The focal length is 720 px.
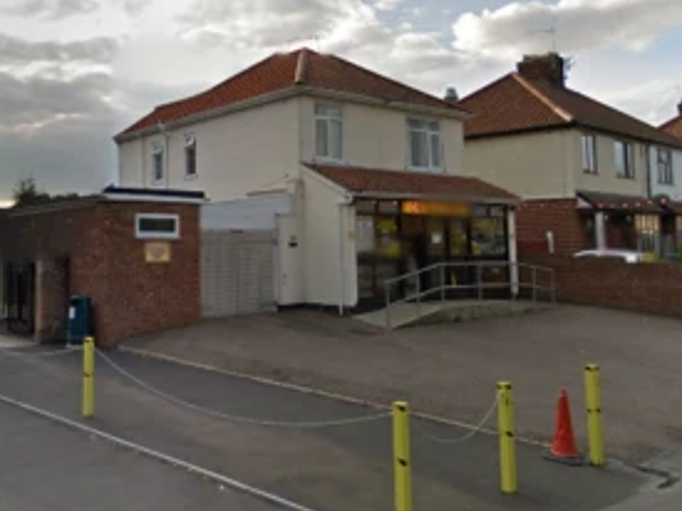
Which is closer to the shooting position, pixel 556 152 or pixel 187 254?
pixel 187 254

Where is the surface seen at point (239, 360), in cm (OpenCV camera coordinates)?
(-179, 194, 1345)

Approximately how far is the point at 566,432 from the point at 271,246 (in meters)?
12.5

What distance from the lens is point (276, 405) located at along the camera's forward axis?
10.2m

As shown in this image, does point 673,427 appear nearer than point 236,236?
Yes

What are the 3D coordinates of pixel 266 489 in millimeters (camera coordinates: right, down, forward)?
(-661, 2176, 6745)

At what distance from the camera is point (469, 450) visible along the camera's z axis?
25.5ft

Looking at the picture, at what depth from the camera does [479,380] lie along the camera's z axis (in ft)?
37.1

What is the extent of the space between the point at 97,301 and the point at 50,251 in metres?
2.26

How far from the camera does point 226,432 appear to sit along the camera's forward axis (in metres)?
8.80

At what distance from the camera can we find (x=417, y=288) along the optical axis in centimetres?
1955

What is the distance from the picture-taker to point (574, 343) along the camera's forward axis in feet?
48.6

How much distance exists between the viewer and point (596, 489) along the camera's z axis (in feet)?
21.3

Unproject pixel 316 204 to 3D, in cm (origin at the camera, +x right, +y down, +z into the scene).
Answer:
(-56, -132, 1925)

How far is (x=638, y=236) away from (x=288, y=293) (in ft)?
50.7

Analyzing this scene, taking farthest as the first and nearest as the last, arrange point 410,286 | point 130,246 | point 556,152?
1. point 556,152
2. point 410,286
3. point 130,246

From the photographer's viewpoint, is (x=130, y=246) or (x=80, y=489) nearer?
(x=80, y=489)

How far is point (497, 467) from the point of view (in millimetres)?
7111

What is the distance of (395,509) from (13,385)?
8142 mm

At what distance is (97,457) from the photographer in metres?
8.03

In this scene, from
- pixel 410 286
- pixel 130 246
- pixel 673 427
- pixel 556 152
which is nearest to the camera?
pixel 673 427

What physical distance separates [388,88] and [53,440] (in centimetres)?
1692

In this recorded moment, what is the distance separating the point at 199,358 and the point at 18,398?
3493 mm
